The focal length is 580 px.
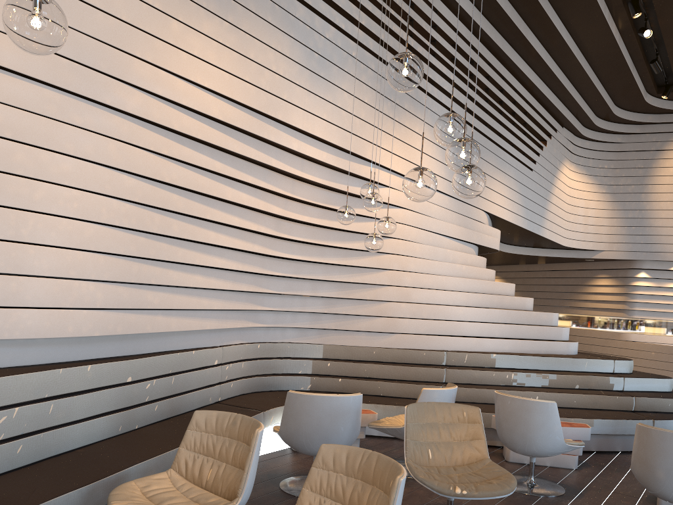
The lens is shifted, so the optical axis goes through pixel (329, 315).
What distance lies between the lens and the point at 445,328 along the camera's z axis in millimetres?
6892

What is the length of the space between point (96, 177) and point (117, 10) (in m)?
1.03

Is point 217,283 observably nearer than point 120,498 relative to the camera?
No

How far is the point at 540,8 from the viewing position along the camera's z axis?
7963 millimetres

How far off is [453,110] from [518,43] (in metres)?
2.16

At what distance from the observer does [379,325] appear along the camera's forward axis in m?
6.62

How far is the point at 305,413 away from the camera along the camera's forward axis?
4.05 m

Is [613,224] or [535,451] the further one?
[613,224]

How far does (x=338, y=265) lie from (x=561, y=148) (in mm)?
7491

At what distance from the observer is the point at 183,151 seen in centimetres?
416

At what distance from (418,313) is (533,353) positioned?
165 cm

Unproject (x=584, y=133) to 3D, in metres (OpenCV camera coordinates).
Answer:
(5.39, -3.83, 12.25)

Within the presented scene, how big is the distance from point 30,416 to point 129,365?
919 mm

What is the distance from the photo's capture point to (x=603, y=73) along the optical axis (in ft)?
34.0

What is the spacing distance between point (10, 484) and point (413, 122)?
5.47 m

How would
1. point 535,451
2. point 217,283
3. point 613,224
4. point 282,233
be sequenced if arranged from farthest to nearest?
point 613,224 → point 282,233 → point 217,283 → point 535,451

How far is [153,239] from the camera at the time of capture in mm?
4113

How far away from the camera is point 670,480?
3.55 meters

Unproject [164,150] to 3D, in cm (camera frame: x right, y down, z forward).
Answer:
(-114, -114, 401)

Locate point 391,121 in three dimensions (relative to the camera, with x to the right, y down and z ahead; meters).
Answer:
(0.67, -2.10, 6.27)

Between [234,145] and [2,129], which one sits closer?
[2,129]

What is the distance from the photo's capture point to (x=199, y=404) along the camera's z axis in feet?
16.8

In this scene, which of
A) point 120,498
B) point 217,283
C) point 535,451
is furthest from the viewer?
point 217,283
